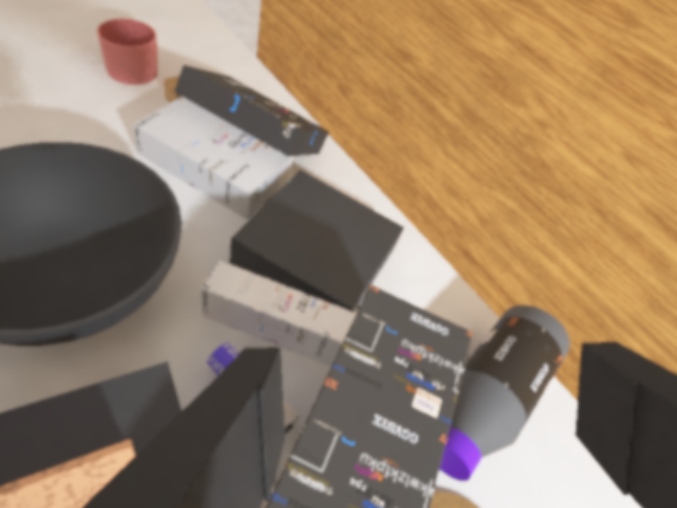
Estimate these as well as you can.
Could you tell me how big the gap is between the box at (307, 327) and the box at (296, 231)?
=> 0.5 cm
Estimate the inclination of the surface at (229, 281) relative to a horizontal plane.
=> 0°
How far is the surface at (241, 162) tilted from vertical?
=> 90°
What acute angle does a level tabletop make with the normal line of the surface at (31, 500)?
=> 17°
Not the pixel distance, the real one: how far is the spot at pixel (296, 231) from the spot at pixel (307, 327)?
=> 8.1 cm
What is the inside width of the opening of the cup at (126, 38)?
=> 4.7 cm
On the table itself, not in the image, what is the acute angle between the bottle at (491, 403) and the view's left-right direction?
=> 48°
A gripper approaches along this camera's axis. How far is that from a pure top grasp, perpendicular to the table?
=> 40°
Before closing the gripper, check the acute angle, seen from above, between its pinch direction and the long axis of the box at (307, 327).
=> 17°
